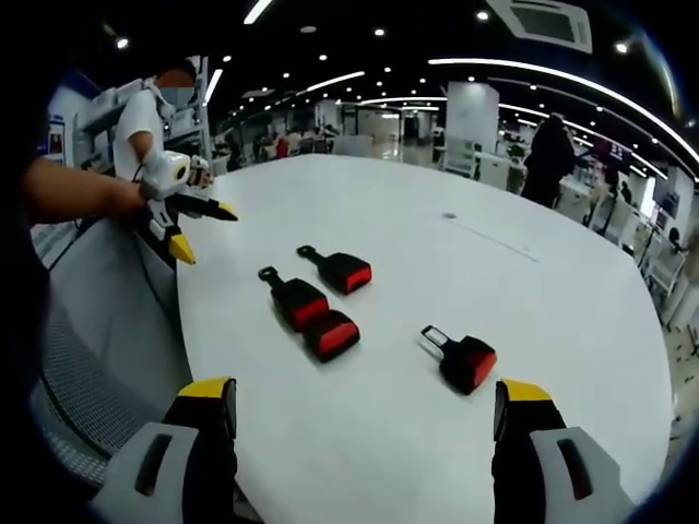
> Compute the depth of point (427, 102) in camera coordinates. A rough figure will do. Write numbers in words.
four hundred seventy centimetres
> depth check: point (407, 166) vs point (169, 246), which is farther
point (407, 166)
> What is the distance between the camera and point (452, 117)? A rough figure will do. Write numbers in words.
four hundred fifteen centimetres
